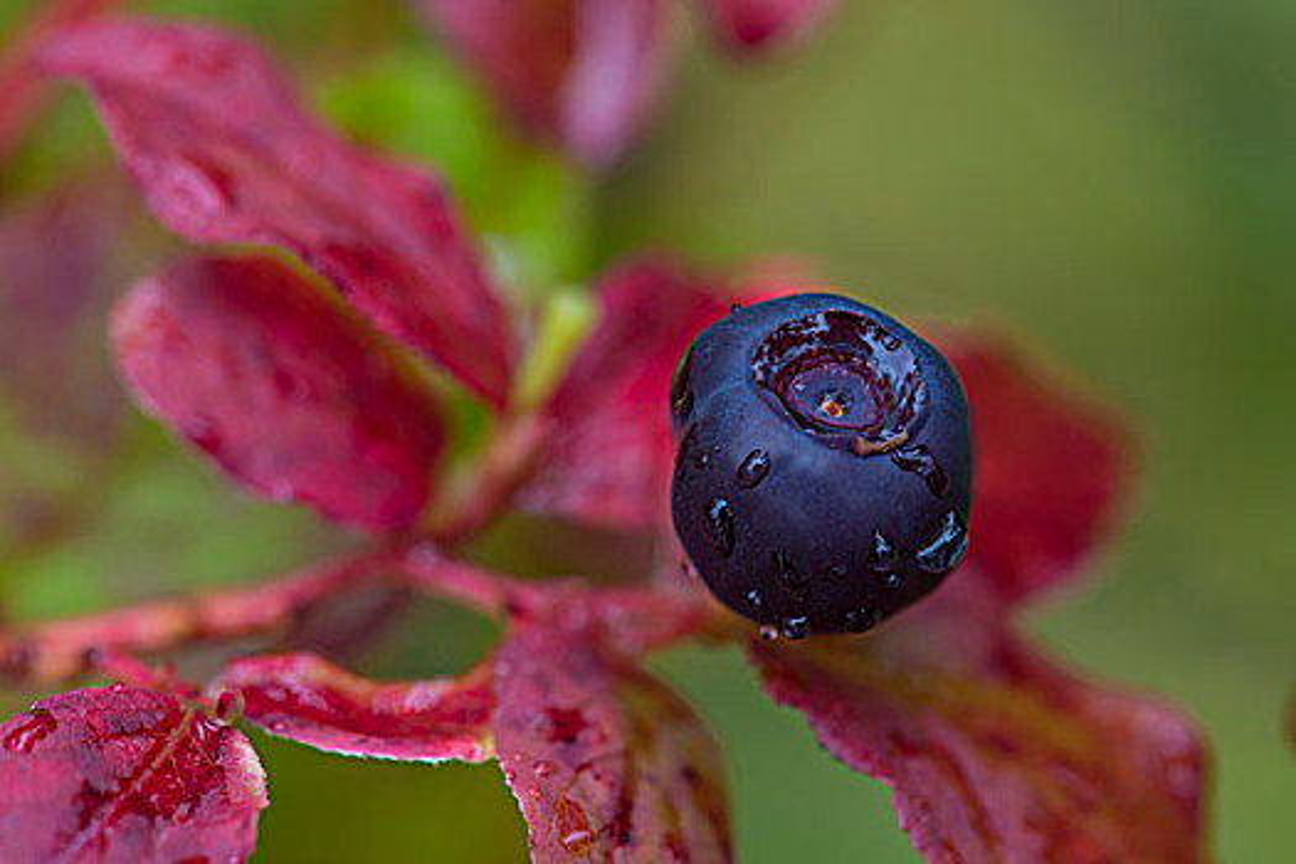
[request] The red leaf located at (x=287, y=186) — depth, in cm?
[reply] 6.6 centimetres
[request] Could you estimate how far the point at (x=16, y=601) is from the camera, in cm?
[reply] 7.4 centimetres
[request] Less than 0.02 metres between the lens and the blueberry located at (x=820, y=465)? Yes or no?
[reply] no
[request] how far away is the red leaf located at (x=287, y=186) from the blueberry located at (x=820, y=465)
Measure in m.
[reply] 0.020 metres
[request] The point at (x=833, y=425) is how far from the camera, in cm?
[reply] 5.6 centimetres
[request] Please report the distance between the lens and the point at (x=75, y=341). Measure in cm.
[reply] 7.7 centimetres
